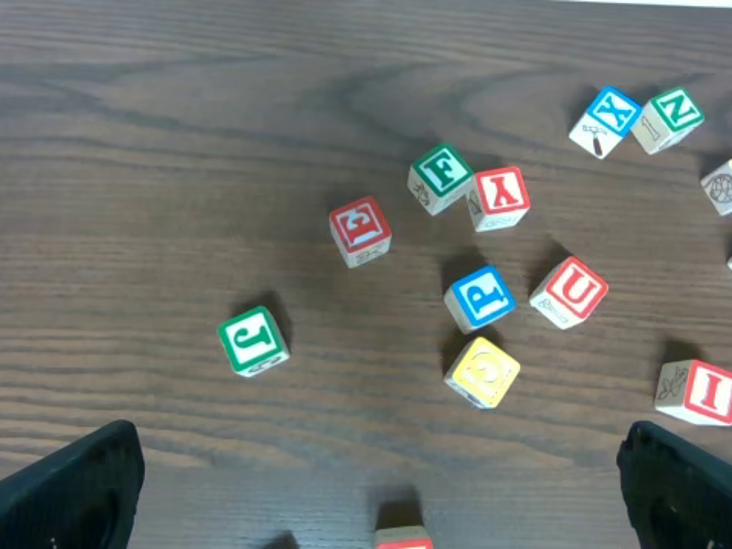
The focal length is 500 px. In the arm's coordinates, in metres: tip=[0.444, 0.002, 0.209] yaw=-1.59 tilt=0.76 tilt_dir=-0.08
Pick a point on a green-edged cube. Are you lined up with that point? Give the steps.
Green-edged cube: pixel (249, 334)
Spot straight below the gripper: (354, 436)
Gap right in the picture ≈ -0.062 m
Gap up in the picture ≈ 0.056 m
Picture right, in the arm's axes = (cos(yaw), sin(yaw)) = (cos(-1.59), sin(-1.59)) = (-0.019, -1.000)
Picture up, in the arm's axes = (-sin(yaw), cos(yaw)) = (1.000, -0.019)
Move = gap right × picture right + gap up × picture up = -0.062 × (-0.019, -1.000) + 0.056 × (1.000, -0.019) = (0.057, 0.061) m
Goal = tip + move = (0.444, 0.002) + (0.057, 0.061) = (0.501, 0.063) m
Length of the move = √(0.057² + 0.061²) = 0.083 m
Lined up (within 0.02 m)? 0.083 ≥ 0.02, so no
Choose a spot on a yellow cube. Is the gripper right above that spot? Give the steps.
Yellow cube: pixel (484, 372)
Spot straight below the gripper: (354, 436)
Gap right in the picture ≈ 0.072 m
Gap up in the picture ≈ 0.035 m
Picture right, in the arm's axes = (cos(yaw), sin(yaw)) = (cos(-1.59), sin(-1.59)) = (-0.019, -1.000)
Picture up, in the arm's axes = (-sin(yaw), cos(yaw)) = (1.000, -0.019)
Move = gap right × picture right + gap up × picture up = 0.072 × (-0.019, -1.000) + 0.035 × (1.000, -0.019) = (0.034, -0.073) m
Goal = tip + move = (0.444, 0.002) + (0.034, -0.073) = (0.478, -0.071) m
Length of the move = √(0.034² + (-0.073)²) = 0.081 m
Lined up (within 0.02 m)? 0.081 ≥ 0.02, so no
